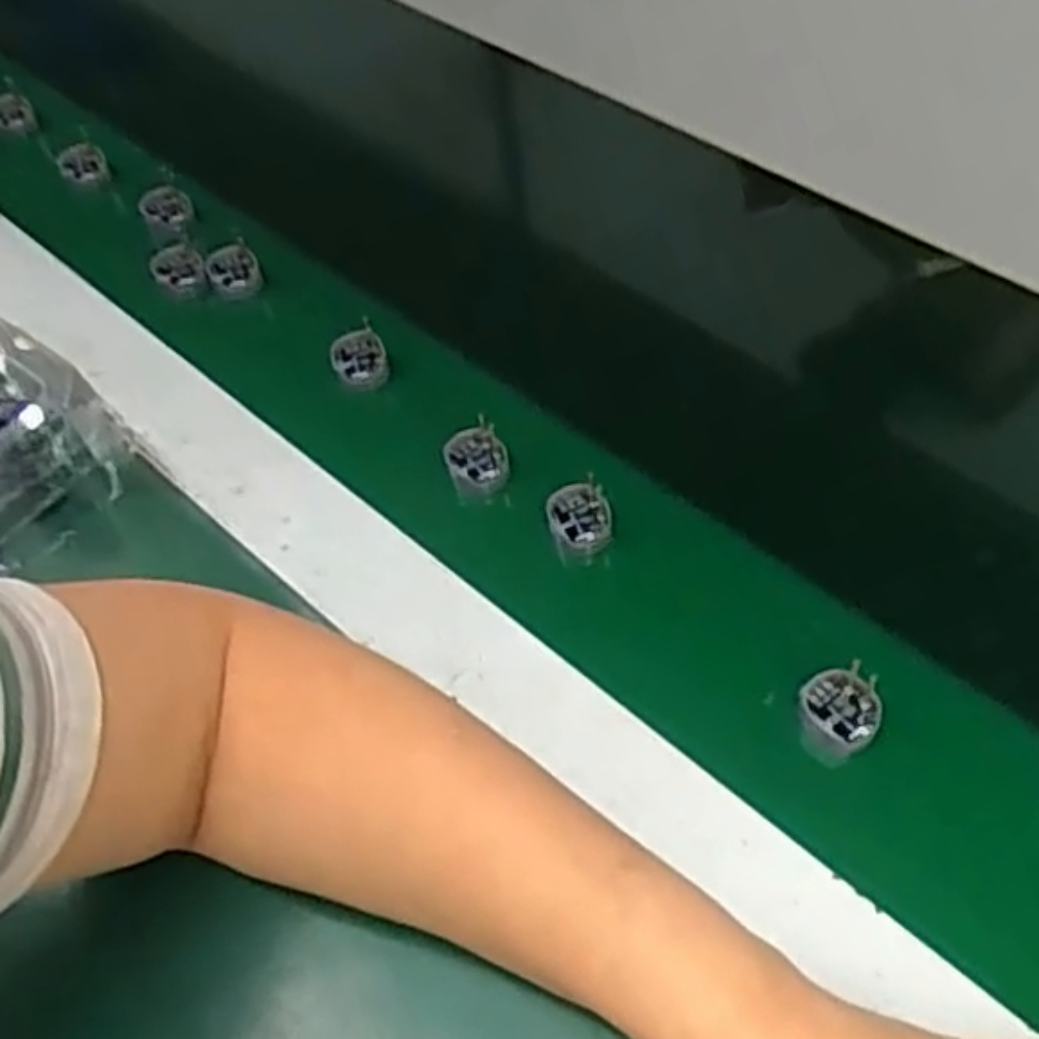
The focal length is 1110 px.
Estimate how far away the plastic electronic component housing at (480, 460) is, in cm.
49.9
